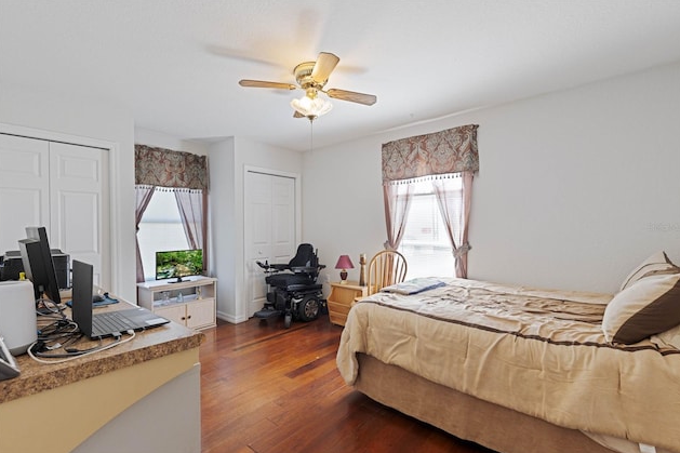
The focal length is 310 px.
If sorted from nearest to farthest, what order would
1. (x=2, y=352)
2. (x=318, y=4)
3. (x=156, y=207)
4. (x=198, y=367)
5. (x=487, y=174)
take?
1. (x=2, y=352)
2. (x=198, y=367)
3. (x=318, y=4)
4. (x=487, y=174)
5. (x=156, y=207)

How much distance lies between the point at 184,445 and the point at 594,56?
343 cm

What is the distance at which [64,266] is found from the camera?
6.95 feet

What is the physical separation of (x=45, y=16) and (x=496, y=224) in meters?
3.85

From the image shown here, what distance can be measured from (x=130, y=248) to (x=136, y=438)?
2.87m

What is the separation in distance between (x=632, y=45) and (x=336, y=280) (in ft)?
12.7

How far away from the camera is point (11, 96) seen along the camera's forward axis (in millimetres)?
2747

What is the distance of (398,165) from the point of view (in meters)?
3.99

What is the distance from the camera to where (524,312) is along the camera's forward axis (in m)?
2.12

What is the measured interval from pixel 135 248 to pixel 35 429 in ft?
10.0

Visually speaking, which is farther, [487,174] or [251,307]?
[251,307]

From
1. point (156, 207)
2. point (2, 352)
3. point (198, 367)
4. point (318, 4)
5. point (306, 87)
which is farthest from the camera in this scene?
point (156, 207)

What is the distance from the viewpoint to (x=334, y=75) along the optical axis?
2588 millimetres

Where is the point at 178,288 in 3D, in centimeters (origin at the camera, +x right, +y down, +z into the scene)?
(-197, 75, 386)

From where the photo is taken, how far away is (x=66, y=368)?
932 millimetres

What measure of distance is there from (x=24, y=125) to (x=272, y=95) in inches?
87.1

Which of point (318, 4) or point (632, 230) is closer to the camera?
point (318, 4)

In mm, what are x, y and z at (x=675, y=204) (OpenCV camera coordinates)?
(2586, -167, 2425)

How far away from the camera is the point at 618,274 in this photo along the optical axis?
2.64m

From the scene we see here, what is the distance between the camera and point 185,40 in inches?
83.1

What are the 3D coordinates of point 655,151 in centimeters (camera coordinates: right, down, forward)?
(251, -59, 250)

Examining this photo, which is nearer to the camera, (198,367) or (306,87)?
(198,367)

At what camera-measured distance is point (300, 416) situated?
7.17ft
